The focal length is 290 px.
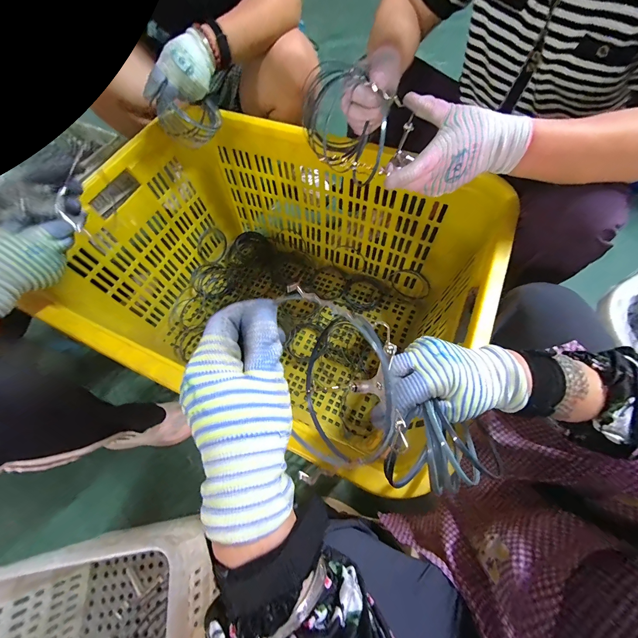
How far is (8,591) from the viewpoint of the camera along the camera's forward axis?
521 millimetres

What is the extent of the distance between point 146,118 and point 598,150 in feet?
3.52

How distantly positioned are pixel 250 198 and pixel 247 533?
36.32 inches

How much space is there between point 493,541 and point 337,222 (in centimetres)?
74.8

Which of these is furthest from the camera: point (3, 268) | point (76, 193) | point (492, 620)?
point (76, 193)

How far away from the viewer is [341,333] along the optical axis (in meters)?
0.86

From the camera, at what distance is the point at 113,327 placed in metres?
0.78

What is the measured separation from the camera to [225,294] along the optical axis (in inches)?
37.85

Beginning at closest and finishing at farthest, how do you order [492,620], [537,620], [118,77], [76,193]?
[537,620]
[492,620]
[76,193]
[118,77]

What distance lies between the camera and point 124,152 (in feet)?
2.23

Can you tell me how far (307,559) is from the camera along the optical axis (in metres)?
0.18

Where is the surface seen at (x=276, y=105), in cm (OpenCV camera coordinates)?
(-12.1, -60.1, 80.5)

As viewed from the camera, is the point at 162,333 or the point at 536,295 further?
the point at 162,333

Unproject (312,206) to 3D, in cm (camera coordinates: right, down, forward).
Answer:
(-2.0, -32.7, 82.7)

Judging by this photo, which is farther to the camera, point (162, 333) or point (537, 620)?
point (162, 333)

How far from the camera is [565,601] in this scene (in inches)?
9.65

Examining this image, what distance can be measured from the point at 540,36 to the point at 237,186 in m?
0.76

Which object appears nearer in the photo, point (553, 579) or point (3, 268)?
point (553, 579)

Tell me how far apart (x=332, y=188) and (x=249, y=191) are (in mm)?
293

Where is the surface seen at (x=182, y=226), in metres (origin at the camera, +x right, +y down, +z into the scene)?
(-0.426, -0.289, 0.890)

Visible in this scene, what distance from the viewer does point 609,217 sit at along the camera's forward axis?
1.413ft

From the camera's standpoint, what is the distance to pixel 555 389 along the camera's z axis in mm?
270

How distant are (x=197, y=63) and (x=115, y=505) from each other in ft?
3.52
